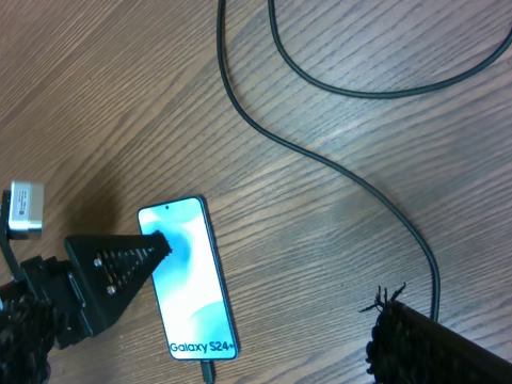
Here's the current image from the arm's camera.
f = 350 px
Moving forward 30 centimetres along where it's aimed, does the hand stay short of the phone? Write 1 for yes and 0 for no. 0
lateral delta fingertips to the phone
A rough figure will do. 3 centimetres left.
